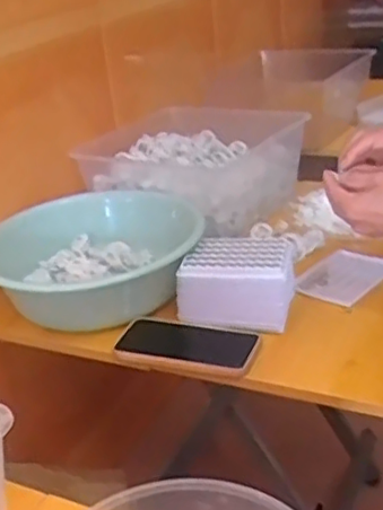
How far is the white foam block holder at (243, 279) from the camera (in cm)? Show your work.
Endpoints: (176, 284), (295, 284)
Actual span: about 14.5 cm
Apparent span = 295 - 176 = 119 px
Focal length: about 700 px
Depth = focal length * actual span / apparent span = 700 * 14.5 / 119 = 85.3 cm
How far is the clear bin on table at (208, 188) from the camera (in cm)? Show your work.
Endpoints: (71, 154), (299, 164)
Actual span: about 37.8 cm
Apparent span = sqrt((299 - 71)^2 + (164 - 154)^2) = 228 px
Depth = focal length * actual span / apparent span = 700 * 37.8 / 228 = 116.1 cm
